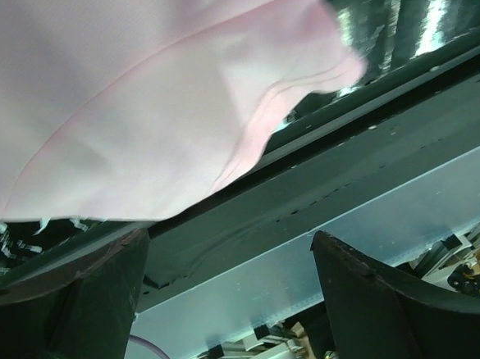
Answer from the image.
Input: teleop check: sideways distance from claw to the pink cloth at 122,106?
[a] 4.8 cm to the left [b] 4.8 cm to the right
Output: a
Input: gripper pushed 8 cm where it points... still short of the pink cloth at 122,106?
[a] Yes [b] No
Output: b
